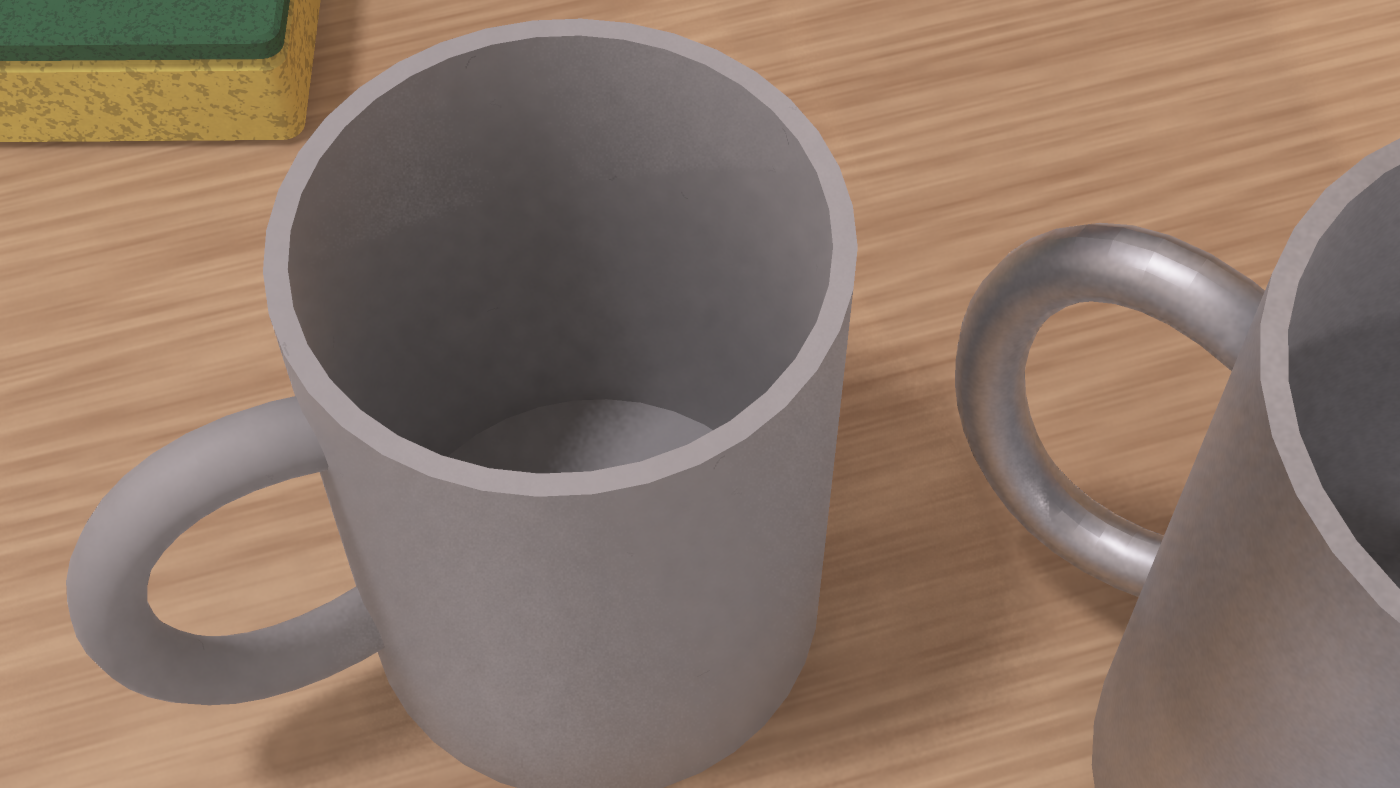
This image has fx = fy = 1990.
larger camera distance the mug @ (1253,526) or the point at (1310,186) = point at (1310,186)
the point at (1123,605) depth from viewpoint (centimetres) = 32
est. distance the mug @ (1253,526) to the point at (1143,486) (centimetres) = 11
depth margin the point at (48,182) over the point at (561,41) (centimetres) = 11
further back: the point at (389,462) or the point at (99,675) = point at (99,675)
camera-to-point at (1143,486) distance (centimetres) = 33
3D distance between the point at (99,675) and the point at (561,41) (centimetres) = 13
